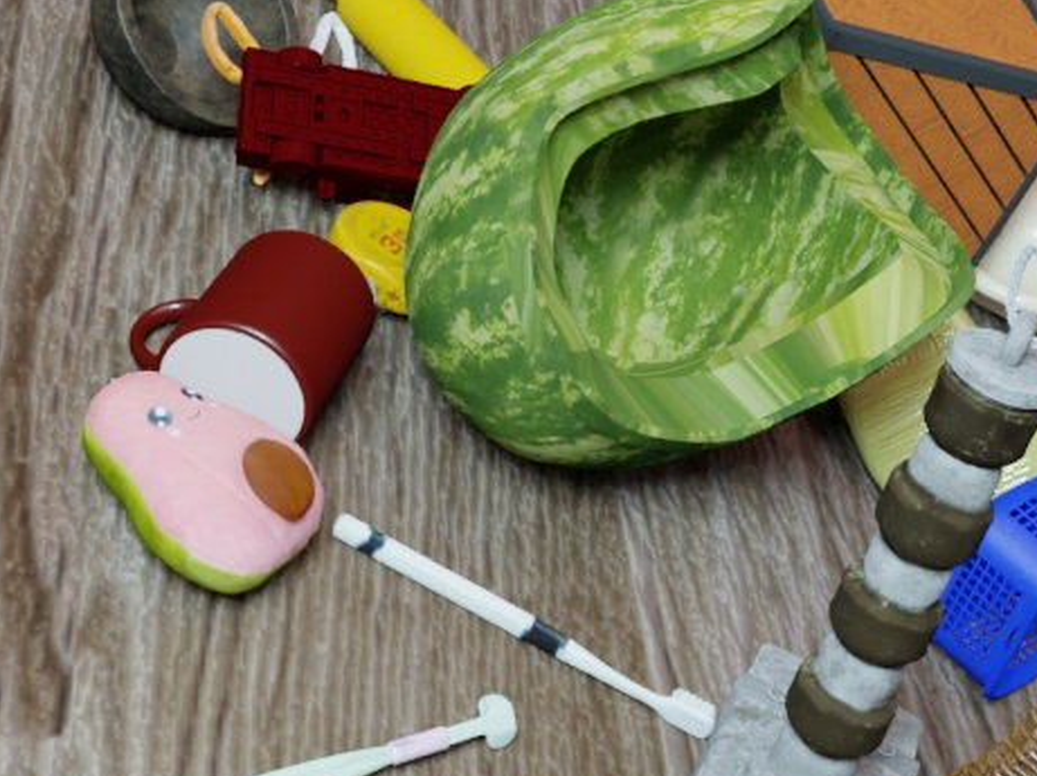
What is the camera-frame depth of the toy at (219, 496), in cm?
85.7
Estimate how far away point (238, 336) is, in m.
0.891
